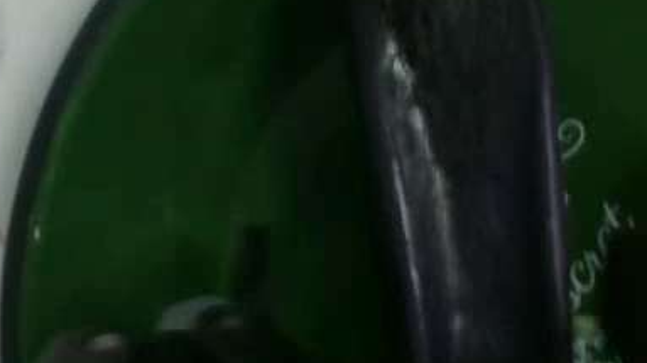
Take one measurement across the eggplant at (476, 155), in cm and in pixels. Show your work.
Real span ≈ 3.4 cm
Opposite edges: (376, 169), (557, 145)
Apparent span = √((557 - 376)² + (169 - 145)²) = 183 px
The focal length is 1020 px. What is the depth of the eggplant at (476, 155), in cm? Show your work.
Distance = focal length × real span / apparent span = 1020 × 3.4 / 183 = 19.0 cm
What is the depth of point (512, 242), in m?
0.189
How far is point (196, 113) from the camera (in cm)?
22.0
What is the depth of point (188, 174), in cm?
22.1
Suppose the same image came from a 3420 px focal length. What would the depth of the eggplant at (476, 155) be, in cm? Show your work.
Distance = focal length × real span / apparent span = 3420 × 3.4 / 183 = 63.5 cm
